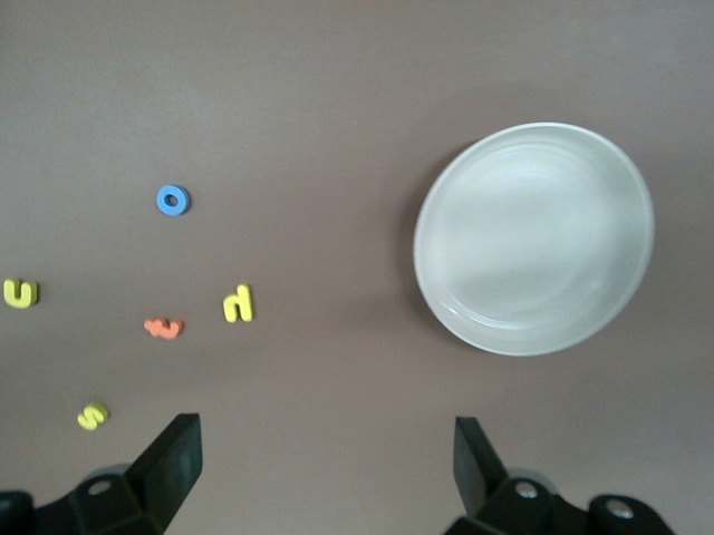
Q1. Which is nearer to the camera, would you say: the spot at pixel (121, 504) or the spot at pixel (671, 431)?
1. the spot at pixel (671, 431) 2. the spot at pixel (121, 504)
A1. 2. the spot at pixel (121, 504)

Q2. Which is nearer to the camera, would you say: the spot at pixel (153, 503) or the spot at pixel (362, 77)?
1. the spot at pixel (362, 77) 2. the spot at pixel (153, 503)
A2. 2. the spot at pixel (153, 503)

Q3. Which is nearer to the camera, would you say: the spot at pixel (426, 420) or the spot at pixel (625, 172)?
1. the spot at pixel (625, 172) 2. the spot at pixel (426, 420)
A3. 1. the spot at pixel (625, 172)

Q4. Say the depth of the spot at pixel (208, 183).
1. 0.682m 2. 0.366m 3. 1.270m 4. 0.196m
A4. 2. 0.366m

